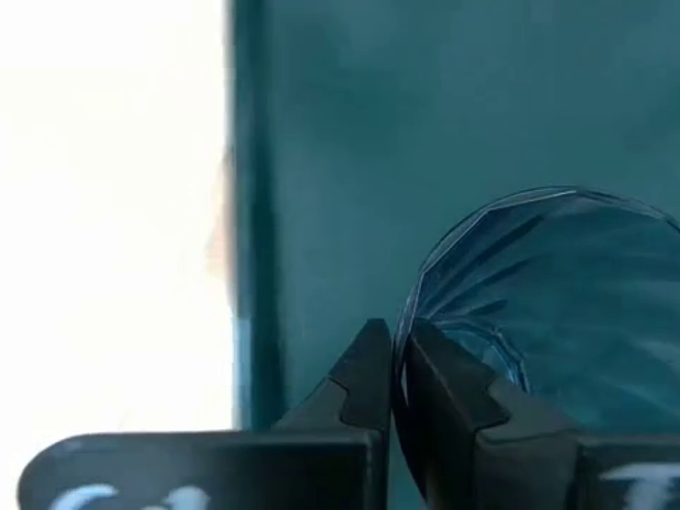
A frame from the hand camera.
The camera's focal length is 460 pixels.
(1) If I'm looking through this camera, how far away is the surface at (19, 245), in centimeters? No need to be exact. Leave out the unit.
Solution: 26
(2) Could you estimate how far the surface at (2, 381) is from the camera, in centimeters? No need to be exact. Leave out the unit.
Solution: 24
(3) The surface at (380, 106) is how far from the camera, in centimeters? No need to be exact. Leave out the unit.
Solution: 27
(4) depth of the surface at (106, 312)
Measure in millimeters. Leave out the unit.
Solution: 248
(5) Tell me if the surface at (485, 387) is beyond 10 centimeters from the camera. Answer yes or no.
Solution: No.
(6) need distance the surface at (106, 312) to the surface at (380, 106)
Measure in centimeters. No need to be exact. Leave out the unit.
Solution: 19
